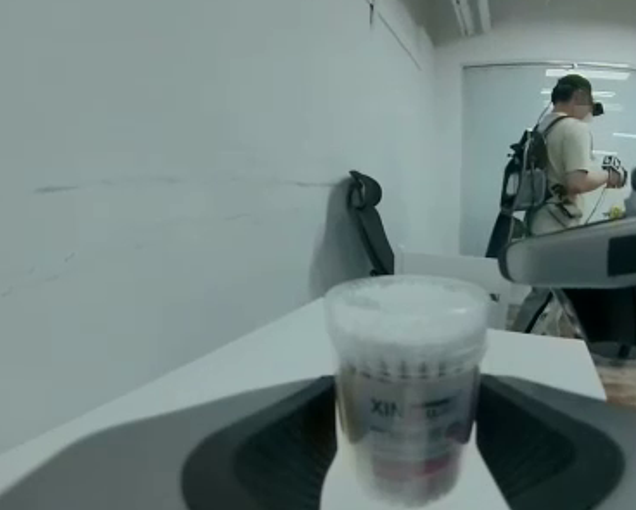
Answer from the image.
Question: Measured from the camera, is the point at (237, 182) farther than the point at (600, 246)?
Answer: Yes.

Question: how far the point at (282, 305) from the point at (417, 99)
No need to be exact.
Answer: Around 186 cm.

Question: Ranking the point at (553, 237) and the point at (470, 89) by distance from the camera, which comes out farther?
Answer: The point at (470, 89).

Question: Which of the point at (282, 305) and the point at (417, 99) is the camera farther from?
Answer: The point at (417, 99).

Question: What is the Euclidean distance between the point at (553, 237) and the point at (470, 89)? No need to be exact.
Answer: Around 278 cm.

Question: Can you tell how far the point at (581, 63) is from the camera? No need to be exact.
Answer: Around 123 cm.

